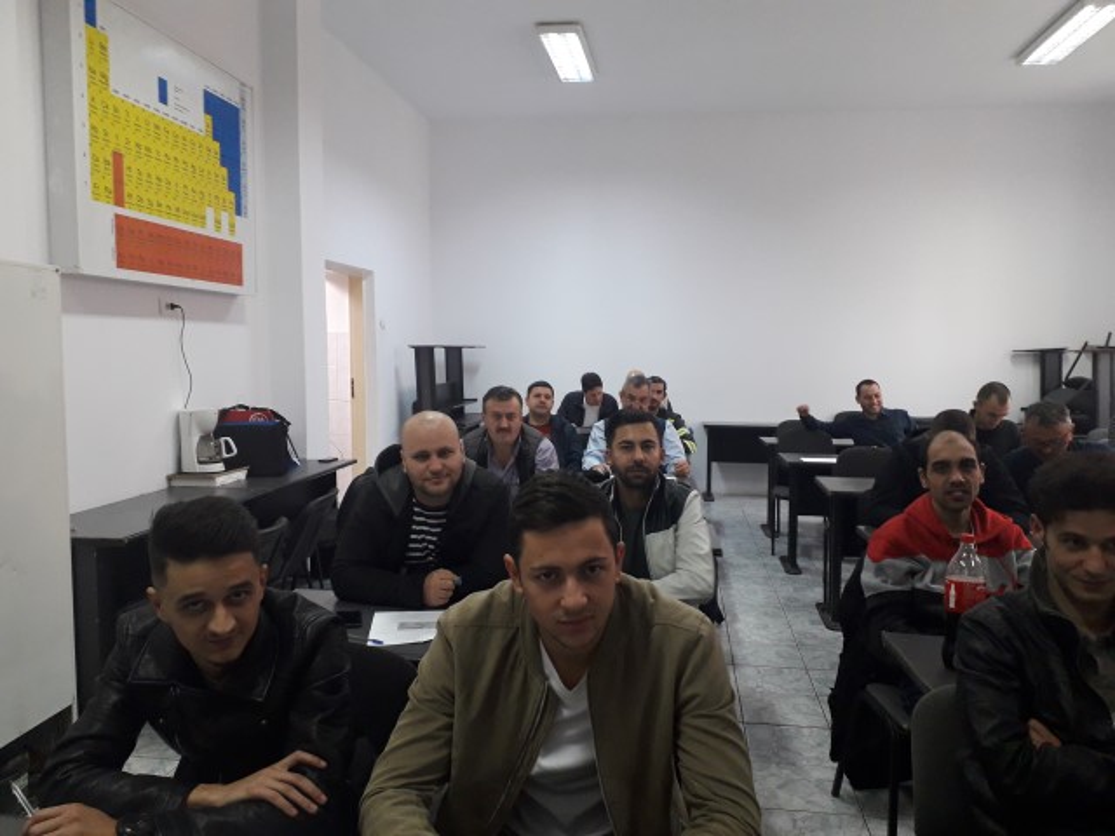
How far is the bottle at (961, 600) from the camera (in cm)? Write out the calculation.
Edge pixels: (969, 533), (951, 669)
True size: about 31.4 cm
Apparent size = sqrt((969 - 951)^2 + (669 - 533)^2) = 137 px
Focal length: about 870 px
Depth = focal length * true size / apparent size = 870 * 31.4 / 137 = 199.4 cm
